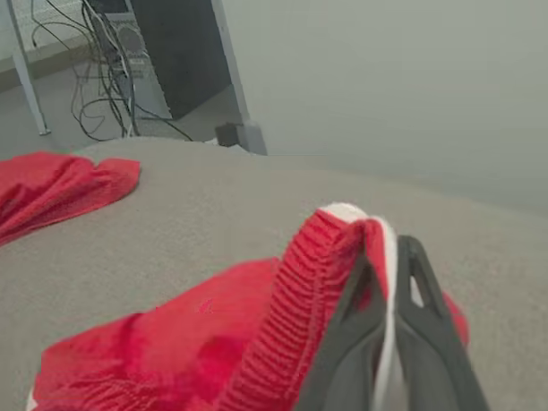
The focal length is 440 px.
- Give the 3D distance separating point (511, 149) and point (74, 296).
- Roughly 538 mm.
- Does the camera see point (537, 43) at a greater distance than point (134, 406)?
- Yes.
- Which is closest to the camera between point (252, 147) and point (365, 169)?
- Point (365, 169).
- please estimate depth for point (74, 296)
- Roughly 365 mm.
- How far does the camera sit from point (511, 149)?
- Roughly 573 mm.
